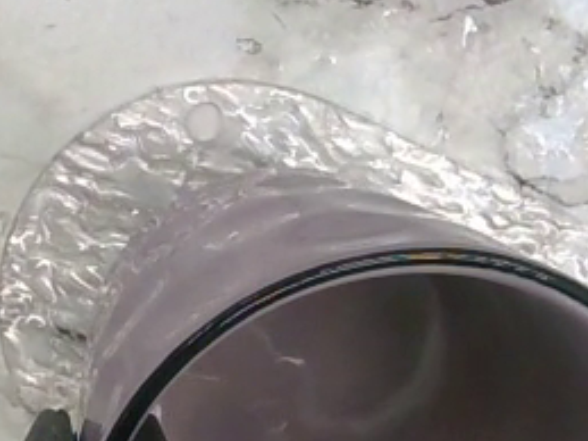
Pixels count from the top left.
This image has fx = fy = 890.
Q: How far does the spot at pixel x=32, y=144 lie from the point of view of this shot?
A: 21.4 cm
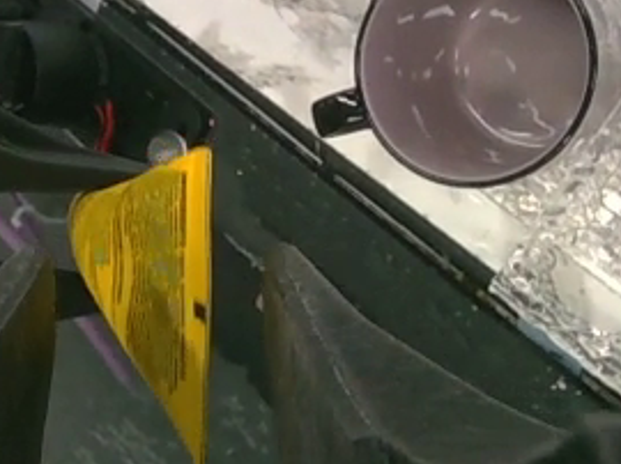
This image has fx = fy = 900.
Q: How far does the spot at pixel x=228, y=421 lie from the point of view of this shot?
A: 52.3 cm
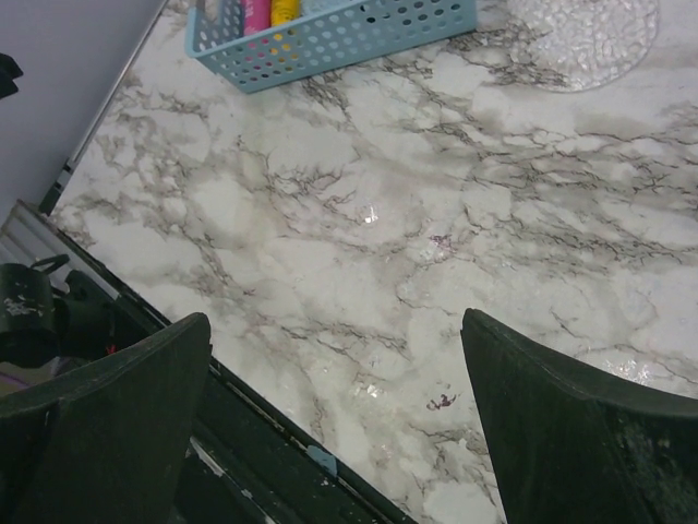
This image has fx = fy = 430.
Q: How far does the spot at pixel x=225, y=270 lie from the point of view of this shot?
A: 46.0 cm
